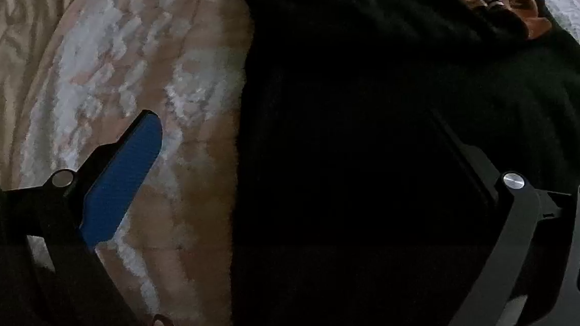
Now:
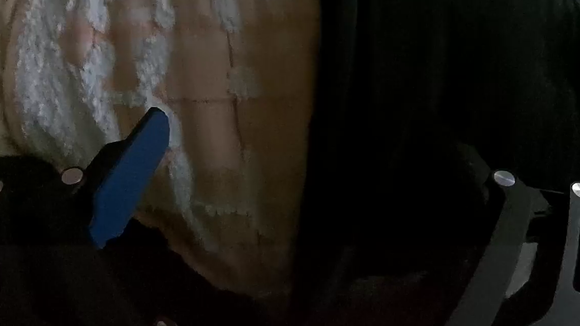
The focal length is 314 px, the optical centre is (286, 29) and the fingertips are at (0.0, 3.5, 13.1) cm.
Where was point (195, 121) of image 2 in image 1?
[153, 261]
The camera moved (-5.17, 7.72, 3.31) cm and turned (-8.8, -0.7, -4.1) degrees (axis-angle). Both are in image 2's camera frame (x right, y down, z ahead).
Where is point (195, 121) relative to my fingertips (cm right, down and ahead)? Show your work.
In image 1: (153, 261)
Lens distortion: too large to triangulate
Estimated depth: about 13.8 cm
Right of the camera: about -4.3 cm
Down from the camera: about 4.3 cm
Offset = (right, down, depth) - fingertips = (-4.3, 4.3, 13.8) - (0.0, 3.5, 13.1) = (-4.3, 0.8, 0.7) cm
Would closing now pinch that exact spot? maybe
